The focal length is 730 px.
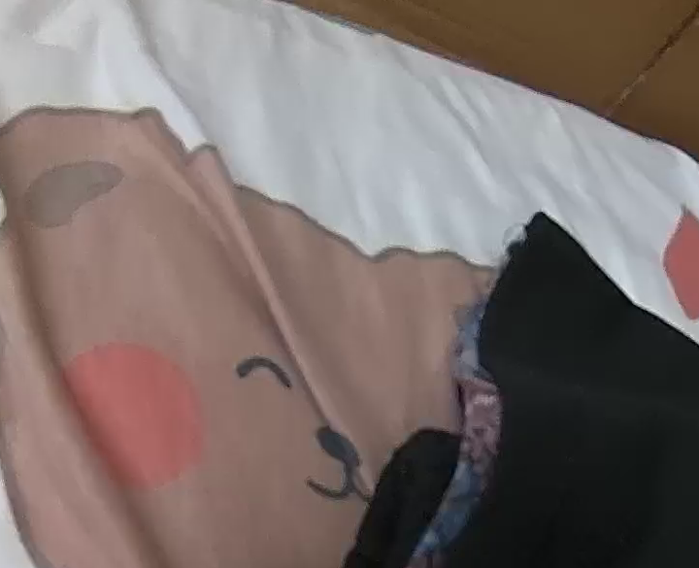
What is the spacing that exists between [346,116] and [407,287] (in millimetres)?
76

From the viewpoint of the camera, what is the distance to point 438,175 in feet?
0.854

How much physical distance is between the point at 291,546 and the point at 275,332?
55mm

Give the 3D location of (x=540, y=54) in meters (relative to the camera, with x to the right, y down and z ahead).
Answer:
(0.094, -0.123, 0.353)

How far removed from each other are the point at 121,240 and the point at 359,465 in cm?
8.3

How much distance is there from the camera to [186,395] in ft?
0.525

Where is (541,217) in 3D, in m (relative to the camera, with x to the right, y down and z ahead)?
(0.065, -0.024, 0.242)

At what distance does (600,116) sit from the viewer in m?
0.373

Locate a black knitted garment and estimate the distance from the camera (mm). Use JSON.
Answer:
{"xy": [693, 481], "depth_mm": 181}

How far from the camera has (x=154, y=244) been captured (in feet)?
0.593

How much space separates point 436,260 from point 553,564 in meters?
0.110

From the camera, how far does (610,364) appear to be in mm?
206

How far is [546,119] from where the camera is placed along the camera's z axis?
325 mm

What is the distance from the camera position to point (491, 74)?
0.364 meters

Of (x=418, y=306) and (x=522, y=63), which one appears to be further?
(x=522, y=63)

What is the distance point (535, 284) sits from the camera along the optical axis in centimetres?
21.7

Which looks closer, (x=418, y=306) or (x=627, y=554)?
(x=627, y=554)
